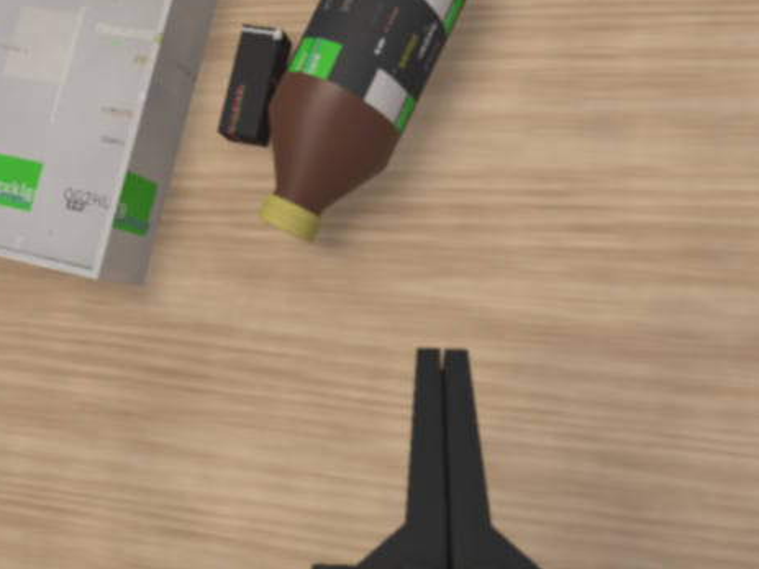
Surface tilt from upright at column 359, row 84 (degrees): 62
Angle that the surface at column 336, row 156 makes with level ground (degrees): 48
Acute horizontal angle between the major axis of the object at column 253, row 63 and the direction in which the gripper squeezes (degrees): 80
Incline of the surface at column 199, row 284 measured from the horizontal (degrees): 0
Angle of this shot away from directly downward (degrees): 12
